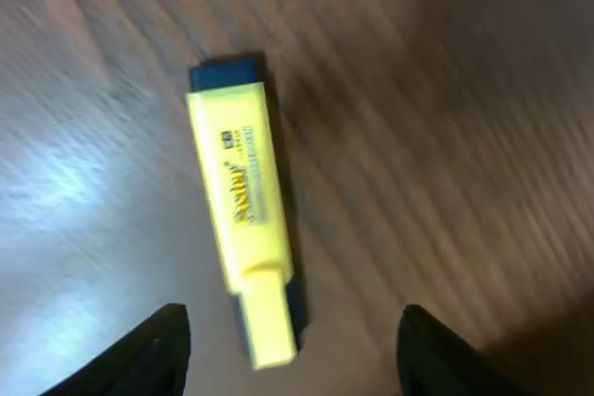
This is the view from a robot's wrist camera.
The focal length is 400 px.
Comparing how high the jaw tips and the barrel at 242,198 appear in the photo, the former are lower.
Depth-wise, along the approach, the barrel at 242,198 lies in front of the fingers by 0.052 meters.
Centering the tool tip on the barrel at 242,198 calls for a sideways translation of 0.016 meters left.
